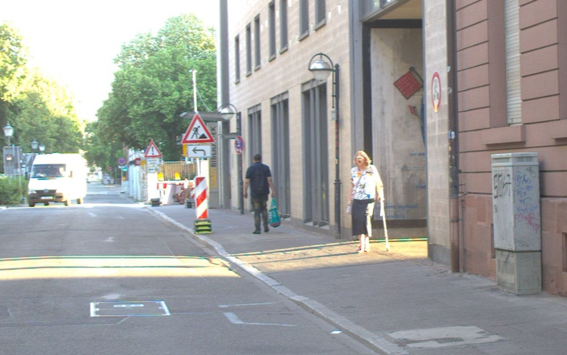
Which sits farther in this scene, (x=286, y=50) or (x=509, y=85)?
(x=286, y=50)

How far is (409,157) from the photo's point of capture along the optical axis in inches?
1093

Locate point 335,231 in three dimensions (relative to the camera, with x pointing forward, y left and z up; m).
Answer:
(31.01, -1.13, -1.16)

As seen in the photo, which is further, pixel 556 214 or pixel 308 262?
pixel 308 262

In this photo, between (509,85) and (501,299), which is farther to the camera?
(509,85)

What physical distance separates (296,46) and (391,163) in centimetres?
941

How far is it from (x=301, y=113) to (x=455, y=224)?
1599 cm

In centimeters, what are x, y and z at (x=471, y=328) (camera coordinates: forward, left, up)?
(1327, -174, -138)

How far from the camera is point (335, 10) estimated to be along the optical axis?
30.5 m

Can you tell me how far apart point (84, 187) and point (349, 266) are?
4799 cm

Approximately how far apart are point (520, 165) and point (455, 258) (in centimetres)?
494

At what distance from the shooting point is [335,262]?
22500mm

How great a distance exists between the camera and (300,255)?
24961mm

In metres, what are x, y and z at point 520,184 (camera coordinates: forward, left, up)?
(15.76, -2.59, -0.07)

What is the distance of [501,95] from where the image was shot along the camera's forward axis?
17.9 metres

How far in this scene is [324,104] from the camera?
3268 cm

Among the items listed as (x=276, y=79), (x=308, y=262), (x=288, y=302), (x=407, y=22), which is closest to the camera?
(x=288, y=302)

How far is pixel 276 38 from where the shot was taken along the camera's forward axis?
41050mm

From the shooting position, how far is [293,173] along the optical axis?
37992 millimetres

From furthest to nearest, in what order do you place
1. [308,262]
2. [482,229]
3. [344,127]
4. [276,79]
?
[276,79] > [344,127] > [308,262] > [482,229]

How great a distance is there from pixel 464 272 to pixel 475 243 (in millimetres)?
406

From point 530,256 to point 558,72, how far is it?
79.0 inches

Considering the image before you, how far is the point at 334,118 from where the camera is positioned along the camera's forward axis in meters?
32.4
